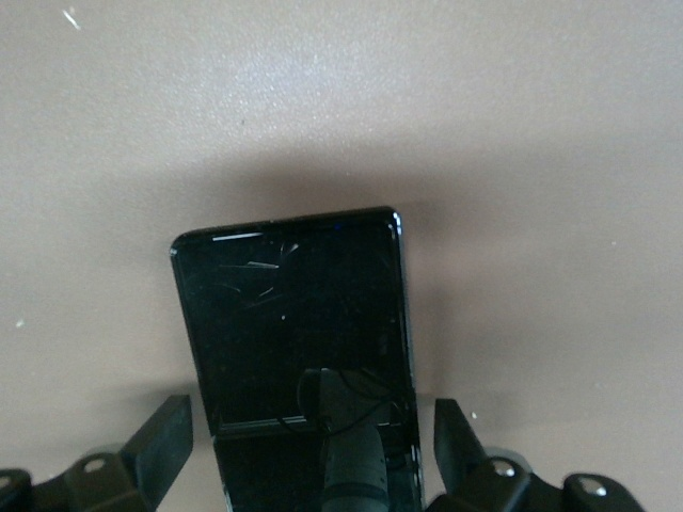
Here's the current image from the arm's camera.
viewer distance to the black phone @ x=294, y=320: 13 cm.
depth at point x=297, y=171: 13 cm.
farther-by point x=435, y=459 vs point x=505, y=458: 4 cm.
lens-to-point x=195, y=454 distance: 16 cm.
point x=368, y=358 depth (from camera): 13 cm.
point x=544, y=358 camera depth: 15 cm.
